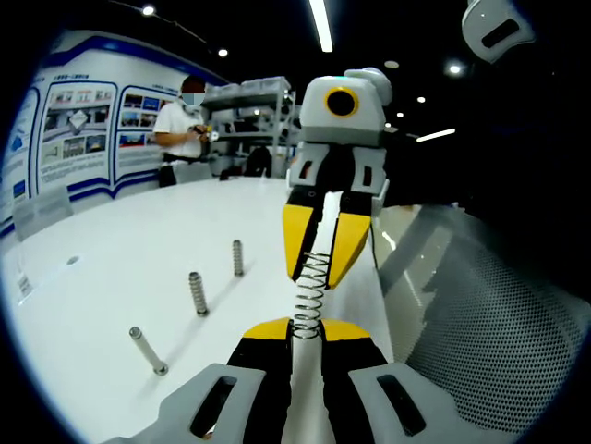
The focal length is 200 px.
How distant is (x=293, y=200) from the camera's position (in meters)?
0.13

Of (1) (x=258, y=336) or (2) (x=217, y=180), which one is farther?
(2) (x=217, y=180)

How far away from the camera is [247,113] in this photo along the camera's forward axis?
10.774 feet

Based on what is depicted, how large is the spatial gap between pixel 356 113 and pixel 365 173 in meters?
0.05

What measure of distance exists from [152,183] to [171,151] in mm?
1146

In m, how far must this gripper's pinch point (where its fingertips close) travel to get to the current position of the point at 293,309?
0.13

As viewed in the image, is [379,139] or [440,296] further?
[440,296]

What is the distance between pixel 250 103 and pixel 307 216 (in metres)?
2.97

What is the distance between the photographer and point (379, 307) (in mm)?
243

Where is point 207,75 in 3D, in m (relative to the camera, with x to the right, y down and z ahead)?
(-1.554, -2.524, 2.249)

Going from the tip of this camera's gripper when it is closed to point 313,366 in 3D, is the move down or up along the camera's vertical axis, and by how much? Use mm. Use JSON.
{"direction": "down", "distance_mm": 76}

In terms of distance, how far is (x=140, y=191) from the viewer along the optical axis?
5.828 feet

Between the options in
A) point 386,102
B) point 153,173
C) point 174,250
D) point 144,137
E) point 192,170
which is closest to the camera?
point 386,102

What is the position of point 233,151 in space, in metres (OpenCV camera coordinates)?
(-1.160, -1.306, 3.050)

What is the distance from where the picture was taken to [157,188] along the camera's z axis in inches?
80.19

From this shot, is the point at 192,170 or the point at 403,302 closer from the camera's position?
the point at 403,302

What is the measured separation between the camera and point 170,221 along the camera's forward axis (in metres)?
0.48

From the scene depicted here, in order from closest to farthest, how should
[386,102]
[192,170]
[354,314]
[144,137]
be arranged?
[386,102] → [354,314] → [192,170] → [144,137]

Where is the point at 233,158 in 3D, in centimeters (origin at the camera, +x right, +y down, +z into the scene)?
(-86.8, -88.2, 230.6)

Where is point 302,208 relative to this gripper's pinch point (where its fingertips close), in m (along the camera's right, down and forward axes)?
(-0.002, -0.071, 0.013)

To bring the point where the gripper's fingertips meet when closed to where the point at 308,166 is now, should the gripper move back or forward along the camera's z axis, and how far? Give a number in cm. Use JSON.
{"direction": "forward", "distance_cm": 4.6}

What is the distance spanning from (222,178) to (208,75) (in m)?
2.54

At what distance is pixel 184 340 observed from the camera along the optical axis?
0.515 feet

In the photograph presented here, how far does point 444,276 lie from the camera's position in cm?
20.1

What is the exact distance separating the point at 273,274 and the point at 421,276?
0.23 m

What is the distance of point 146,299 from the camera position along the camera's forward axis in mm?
196

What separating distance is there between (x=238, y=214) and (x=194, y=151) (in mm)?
1154
